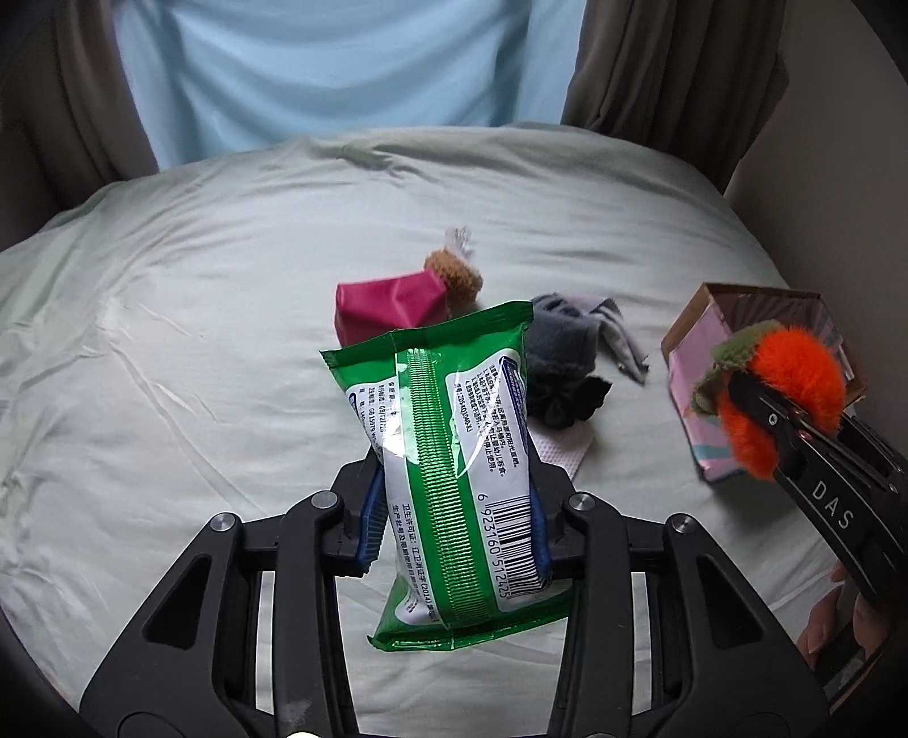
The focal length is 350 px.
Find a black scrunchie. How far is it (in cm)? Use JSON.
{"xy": [556, 401], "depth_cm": 26.6}
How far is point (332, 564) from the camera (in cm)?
6.3
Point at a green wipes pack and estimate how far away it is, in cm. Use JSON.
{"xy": [436, 398], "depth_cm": 10.1}
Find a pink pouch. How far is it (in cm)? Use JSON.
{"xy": [411, 301], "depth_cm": 29.4}
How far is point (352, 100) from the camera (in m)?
0.709
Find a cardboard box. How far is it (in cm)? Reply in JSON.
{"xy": [717, 311], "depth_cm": 25.1}
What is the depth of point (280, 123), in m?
0.714
